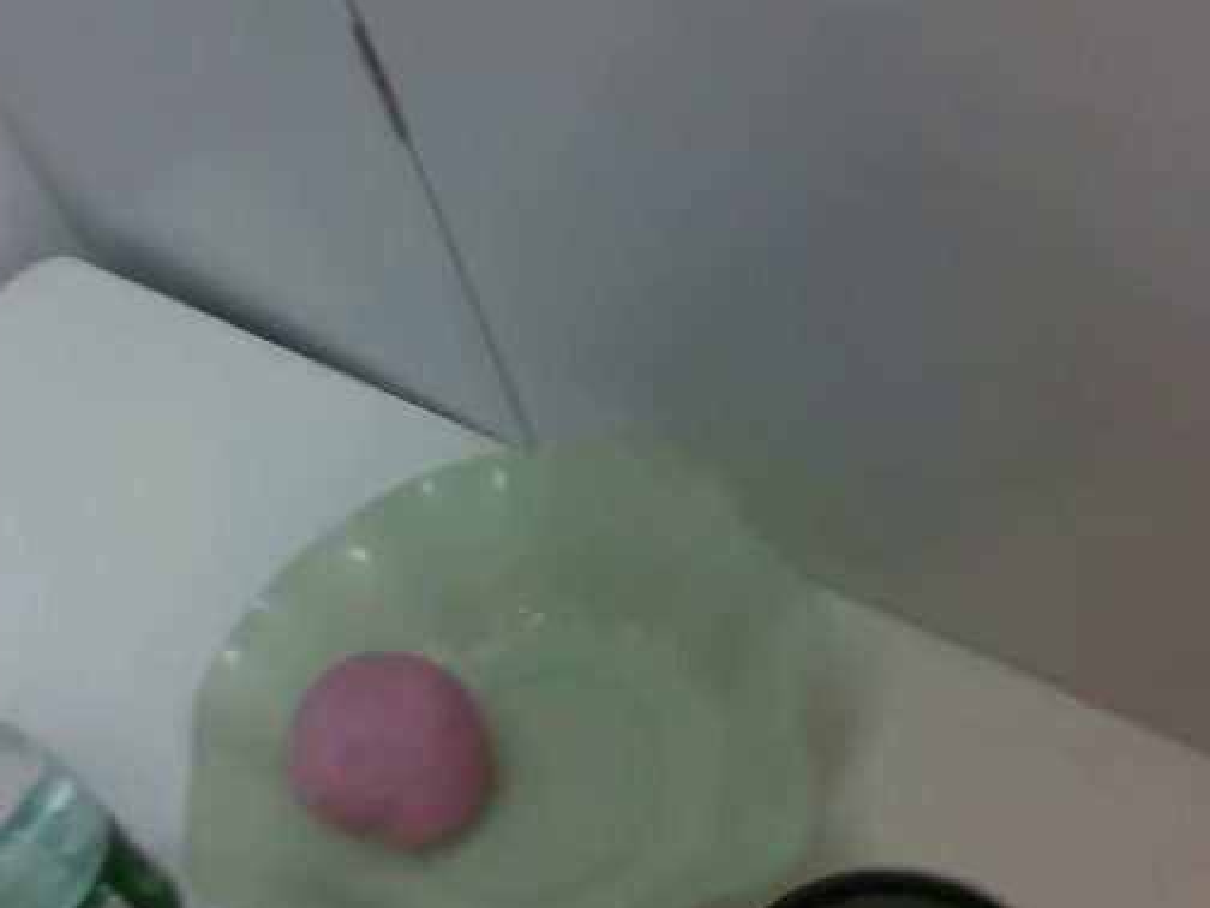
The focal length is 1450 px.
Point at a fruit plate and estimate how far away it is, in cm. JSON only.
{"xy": [630, 635], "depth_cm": 52.7}
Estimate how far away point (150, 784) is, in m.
0.558
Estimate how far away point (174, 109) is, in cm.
63.4
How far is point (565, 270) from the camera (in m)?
0.490
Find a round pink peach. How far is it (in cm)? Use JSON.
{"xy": [390, 750], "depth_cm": 46.7}
